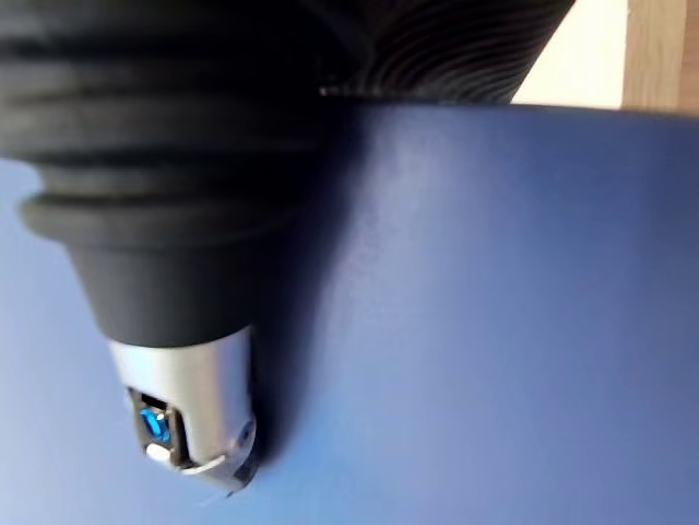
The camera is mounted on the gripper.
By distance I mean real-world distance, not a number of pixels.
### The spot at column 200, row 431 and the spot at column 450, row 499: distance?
11.7 centimeters.

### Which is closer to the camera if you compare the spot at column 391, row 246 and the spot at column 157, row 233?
The spot at column 157, row 233.

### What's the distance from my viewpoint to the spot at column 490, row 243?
9.1 centimeters.

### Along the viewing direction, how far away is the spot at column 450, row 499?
14.0 centimeters.

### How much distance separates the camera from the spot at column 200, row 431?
7.7 centimeters.

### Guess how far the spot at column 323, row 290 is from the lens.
9.9 centimeters.

